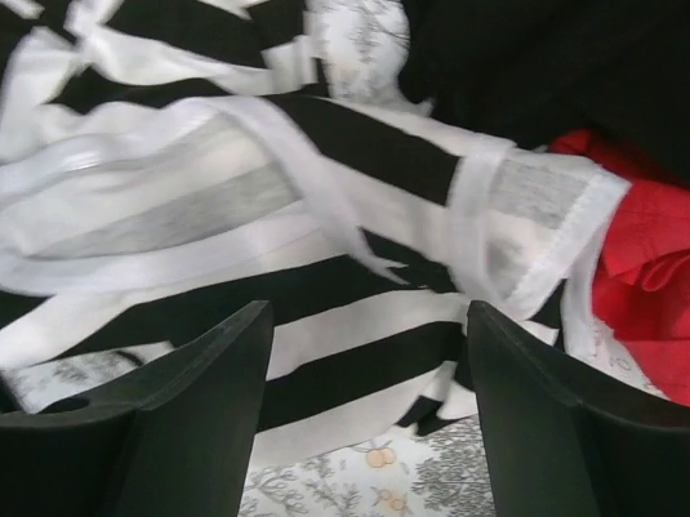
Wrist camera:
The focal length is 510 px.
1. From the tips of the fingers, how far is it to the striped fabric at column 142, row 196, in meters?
Around 0.088m.
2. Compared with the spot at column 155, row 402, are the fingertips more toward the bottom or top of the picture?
Top.
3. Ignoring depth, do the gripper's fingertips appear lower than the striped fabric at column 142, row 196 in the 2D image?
Yes.
